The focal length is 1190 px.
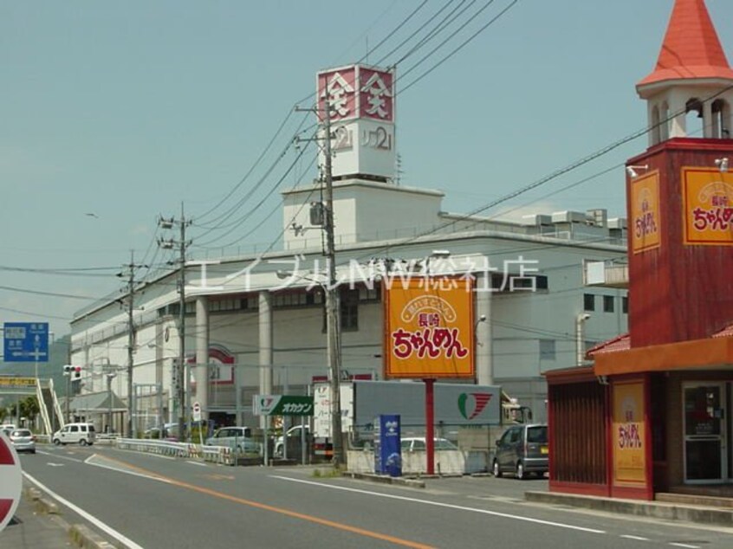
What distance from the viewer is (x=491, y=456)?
40.0 metres

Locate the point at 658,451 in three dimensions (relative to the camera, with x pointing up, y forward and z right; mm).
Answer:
(-3380, 22719, 5562)

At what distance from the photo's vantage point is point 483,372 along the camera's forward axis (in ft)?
243

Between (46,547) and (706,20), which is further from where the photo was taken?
(706,20)

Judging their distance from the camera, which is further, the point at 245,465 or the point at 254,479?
the point at 245,465

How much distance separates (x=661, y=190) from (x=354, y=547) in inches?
402

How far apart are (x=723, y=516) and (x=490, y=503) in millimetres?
7066

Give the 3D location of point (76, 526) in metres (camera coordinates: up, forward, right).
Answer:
(-4.14, 19.59, -4.77)

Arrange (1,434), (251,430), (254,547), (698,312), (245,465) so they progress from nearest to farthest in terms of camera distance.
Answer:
1. (1,434)
2. (254,547)
3. (698,312)
4. (245,465)
5. (251,430)

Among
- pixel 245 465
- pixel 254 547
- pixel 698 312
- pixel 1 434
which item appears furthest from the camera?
pixel 245 465

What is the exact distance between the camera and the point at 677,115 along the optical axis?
23.8 m

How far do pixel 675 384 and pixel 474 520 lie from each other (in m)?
5.03

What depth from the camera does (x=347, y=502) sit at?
2519cm

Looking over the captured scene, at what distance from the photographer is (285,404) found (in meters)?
47.6

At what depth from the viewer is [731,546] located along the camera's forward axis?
15.7 metres

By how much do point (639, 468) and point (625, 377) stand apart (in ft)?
6.09

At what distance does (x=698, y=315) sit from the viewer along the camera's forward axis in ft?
72.3

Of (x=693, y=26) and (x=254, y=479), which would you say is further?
(x=254, y=479)

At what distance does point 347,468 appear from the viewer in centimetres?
3991

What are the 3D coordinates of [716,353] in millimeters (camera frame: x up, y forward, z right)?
(-1320, 19828, 5821)

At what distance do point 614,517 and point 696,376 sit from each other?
3.09 m

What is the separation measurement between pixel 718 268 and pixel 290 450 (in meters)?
29.5

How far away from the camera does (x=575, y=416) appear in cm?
2591
